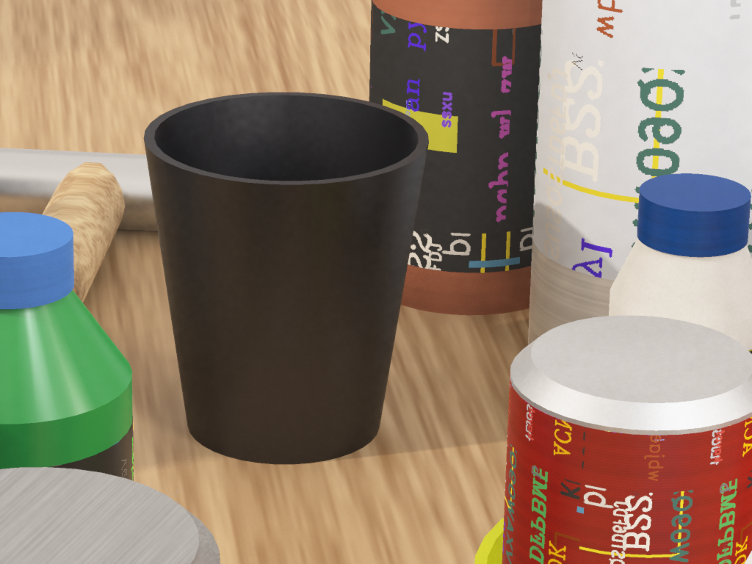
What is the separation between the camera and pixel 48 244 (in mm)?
689

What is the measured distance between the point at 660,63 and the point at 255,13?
17.55 inches

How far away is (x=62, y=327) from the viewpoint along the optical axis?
0.692 m

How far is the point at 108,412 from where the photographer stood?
69.5 cm

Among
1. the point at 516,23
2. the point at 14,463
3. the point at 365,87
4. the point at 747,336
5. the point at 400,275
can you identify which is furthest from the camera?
the point at 365,87

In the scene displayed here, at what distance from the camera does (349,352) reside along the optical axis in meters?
0.845

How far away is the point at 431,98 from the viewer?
941mm

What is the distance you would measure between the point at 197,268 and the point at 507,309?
16.3 centimetres

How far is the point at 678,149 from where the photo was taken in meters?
0.870

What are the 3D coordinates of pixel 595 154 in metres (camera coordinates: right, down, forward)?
(0.066, -0.038, 0.878)

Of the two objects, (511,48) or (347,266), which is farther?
(511,48)

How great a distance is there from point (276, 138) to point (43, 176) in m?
0.156

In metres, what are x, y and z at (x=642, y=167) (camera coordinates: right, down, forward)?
(0.079, -0.034, 0.873)

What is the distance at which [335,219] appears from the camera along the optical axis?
820 mm

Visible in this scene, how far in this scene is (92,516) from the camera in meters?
0.576

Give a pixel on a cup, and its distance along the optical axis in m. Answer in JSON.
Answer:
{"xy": [285, 265], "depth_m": 0.824}

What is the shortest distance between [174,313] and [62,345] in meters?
0.167

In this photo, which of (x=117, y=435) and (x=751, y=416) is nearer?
(x=751, y=416)
